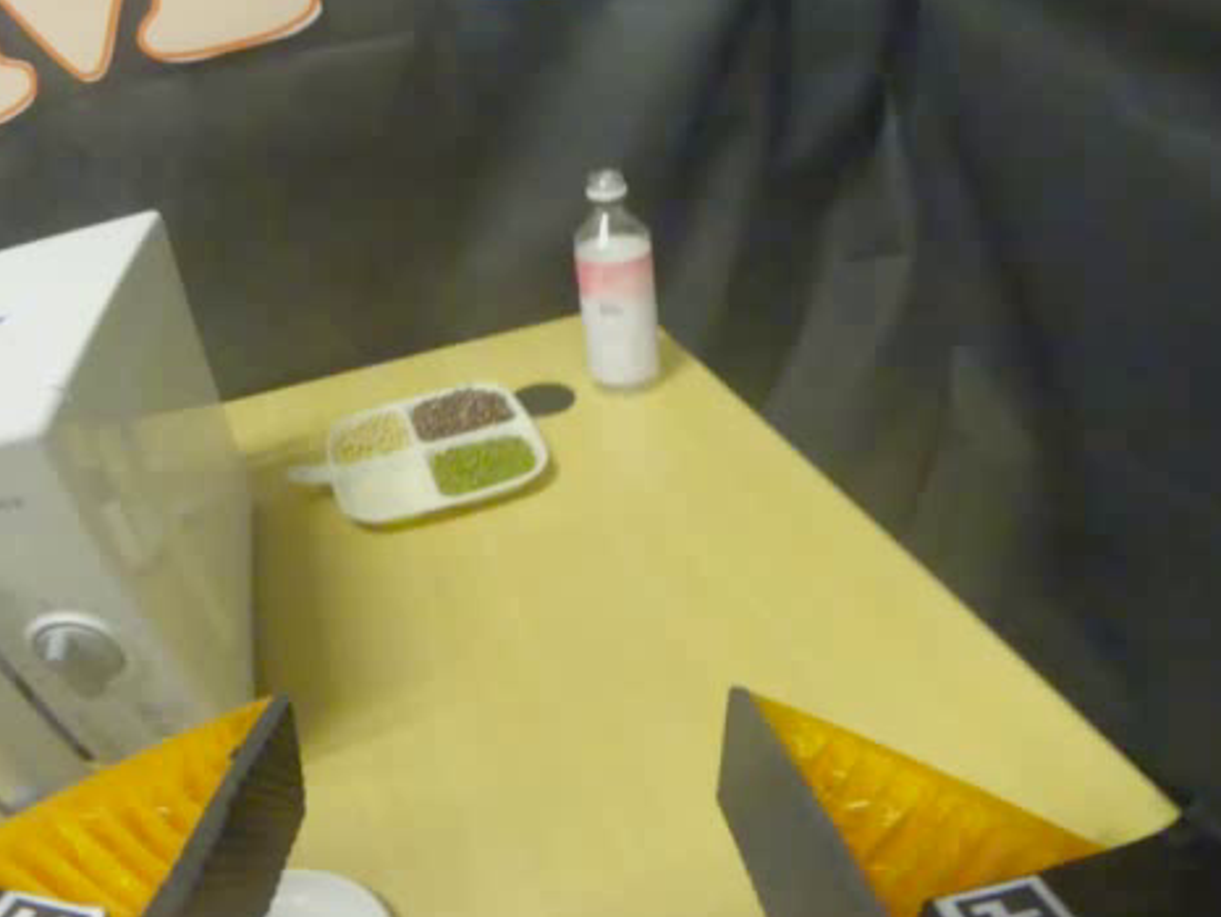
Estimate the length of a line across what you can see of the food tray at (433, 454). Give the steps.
Real size ~ 16.9 cm
Opposite edges: (313, 483), (534, 428)
Size in the image = sqrt((534 - 313)**2 + (483 - 428)**2) = 228 px
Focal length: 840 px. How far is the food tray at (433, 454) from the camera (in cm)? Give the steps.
Depth = focal length * real size / size in the image = 840 * 16.9 / 228 = 62.3 cm
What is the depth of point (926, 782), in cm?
9.8
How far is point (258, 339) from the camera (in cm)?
73.6
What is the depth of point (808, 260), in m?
0.829
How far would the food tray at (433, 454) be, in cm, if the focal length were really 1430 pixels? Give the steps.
Depth = focal length * real size / size in the image = 1430 * 16.9 / 228 = 106.0 cm
